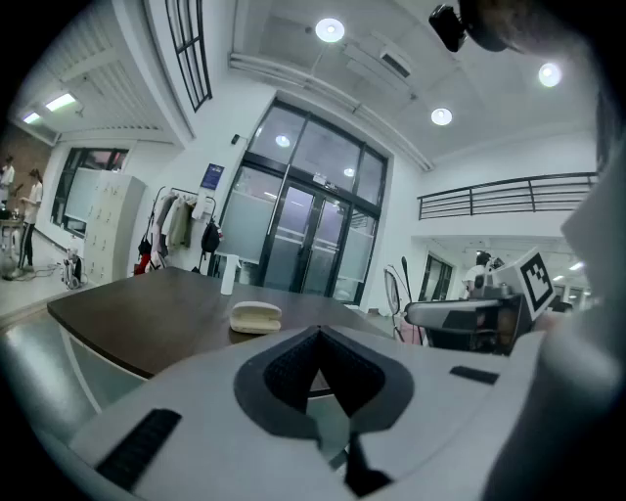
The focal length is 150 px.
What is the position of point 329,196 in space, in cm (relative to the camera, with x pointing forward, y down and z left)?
(310.7, -120.9, -29.4)

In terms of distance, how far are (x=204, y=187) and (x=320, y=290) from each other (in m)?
2.96

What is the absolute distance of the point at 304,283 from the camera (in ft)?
9.78

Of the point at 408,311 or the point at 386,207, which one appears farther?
the point at 386,207

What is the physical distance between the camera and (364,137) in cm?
325.7

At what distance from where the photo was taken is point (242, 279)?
267.0 cm

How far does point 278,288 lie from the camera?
2.84 m

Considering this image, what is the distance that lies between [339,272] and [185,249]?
3.04 metres

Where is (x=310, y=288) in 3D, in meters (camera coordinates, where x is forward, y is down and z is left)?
(3.056, 0.774, 0.107)

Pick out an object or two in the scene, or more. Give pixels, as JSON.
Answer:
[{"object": "closed beige glasses case", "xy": [256, 318]}]

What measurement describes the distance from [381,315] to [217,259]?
12.923 ft

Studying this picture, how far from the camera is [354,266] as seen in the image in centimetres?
342.1

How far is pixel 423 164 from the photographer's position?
354.5 centimetres

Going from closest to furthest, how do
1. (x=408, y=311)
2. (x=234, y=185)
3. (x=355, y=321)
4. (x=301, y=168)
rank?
(x=408, y=311)
(x=355, y=321)
(x=234, y=185)
(x=301, y=168)

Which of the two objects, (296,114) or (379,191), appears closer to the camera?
(296,114)

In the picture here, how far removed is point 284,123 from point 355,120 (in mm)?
1785

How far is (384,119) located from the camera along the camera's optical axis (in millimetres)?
2725

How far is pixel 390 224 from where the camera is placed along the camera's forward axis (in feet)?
11.07
